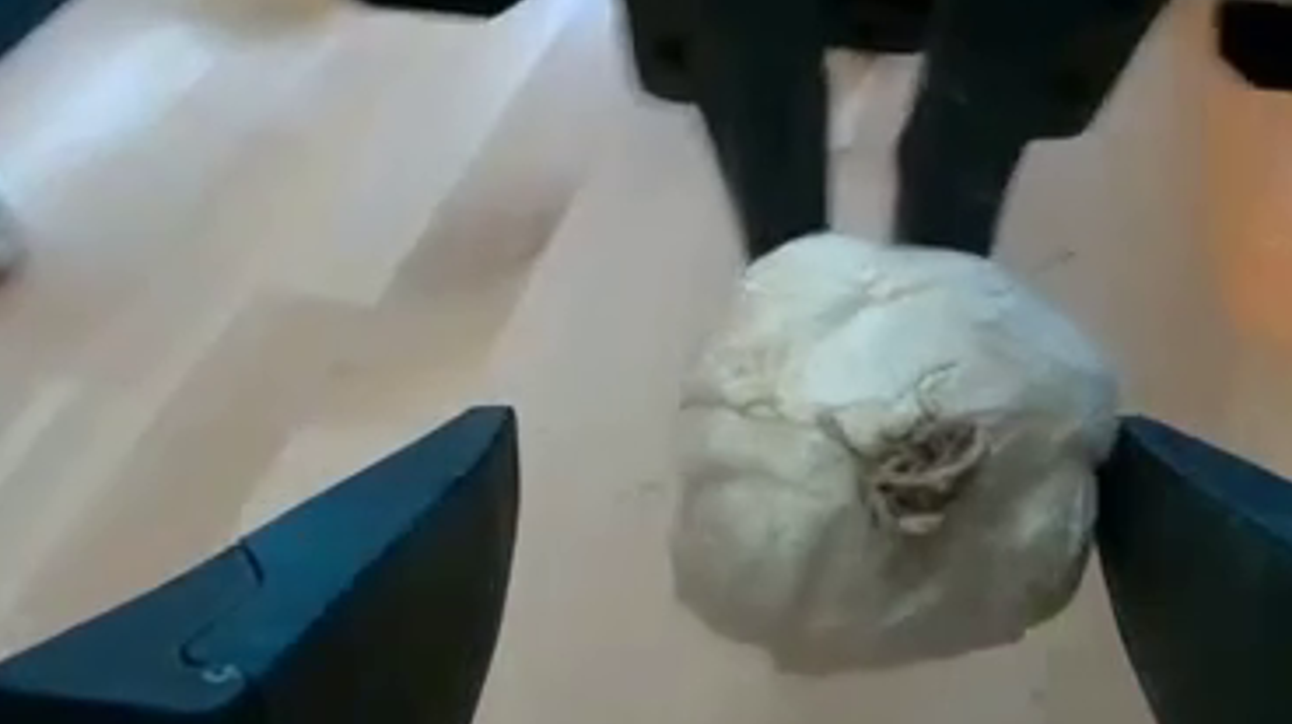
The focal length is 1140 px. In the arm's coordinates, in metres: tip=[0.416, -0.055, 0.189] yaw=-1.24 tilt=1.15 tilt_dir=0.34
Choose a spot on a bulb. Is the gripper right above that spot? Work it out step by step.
Bulb: pixel (894, 494)
Spot straight below the gripper: (805, 474)
Offset right in the picture: about 0.005 m
Offset up in the picture: about -0.013 m
Picture right, in the arm's axes = (cos(yaw), sin(yaw)) = (cos(-1.24), sin(-1.24)) = (0.325, -0.946)
Picture up, in the arm's axes = (-sin(yaw), cos(yaw)) = (0.946, 0.325)
Move = offset right * picture right + offset up * picture up = 0.005 * (0.325, -0.946) + (-0.013) * (0.946, 0.325) = (-0.011, -0.009) m
Goal = tip + move = (0.416, -0.055) + (-0.011, -0.009) = (0.405, -0.064) m
Length of the move = sqrt((-0.011)^2 + (-0.009)^2) = 0.014 m
Lined up (within 0.02 m)? 0.014 < 0.02, so yes
